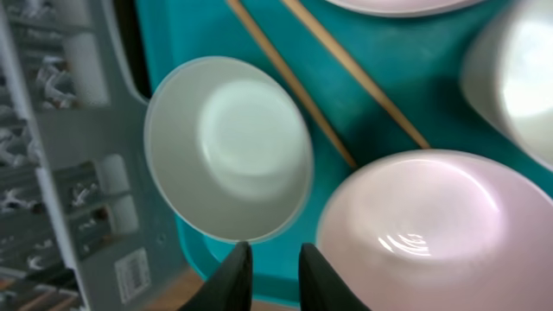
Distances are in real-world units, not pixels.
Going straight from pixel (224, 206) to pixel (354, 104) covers 122mm.
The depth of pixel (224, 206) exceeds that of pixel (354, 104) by 30mm.
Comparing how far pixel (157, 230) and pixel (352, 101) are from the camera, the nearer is pixel (352, 101).
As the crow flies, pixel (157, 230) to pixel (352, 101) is 183mm.
